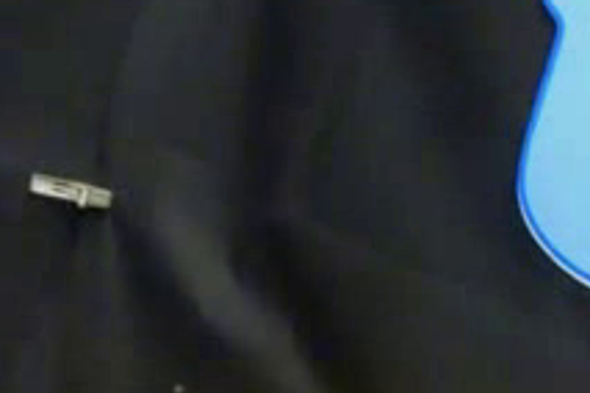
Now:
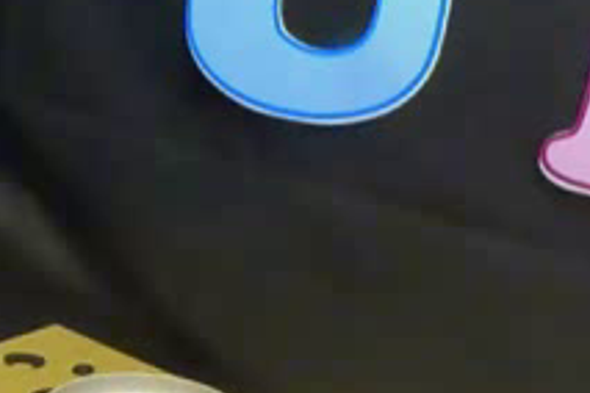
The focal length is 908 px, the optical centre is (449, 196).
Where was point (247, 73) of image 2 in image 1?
[586, 243]
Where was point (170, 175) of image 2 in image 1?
[467, 333]
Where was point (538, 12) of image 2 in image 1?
out of view
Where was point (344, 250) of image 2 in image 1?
out of view
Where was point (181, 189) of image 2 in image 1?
[478, 351]
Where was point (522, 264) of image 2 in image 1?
out of view
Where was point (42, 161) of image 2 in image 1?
[313, 289]
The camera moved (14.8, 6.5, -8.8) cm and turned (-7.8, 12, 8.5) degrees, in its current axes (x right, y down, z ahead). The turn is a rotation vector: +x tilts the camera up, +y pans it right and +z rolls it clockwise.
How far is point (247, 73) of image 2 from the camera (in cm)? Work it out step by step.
In image 1: (586, 243)
Lens distortion: too large to triangulate
Depth ~ 87.3 cm
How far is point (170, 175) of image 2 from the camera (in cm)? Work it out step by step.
In image 1: (467, 333)
Lens distortion: too large to triangulate
Depth ~ 91.8 cm
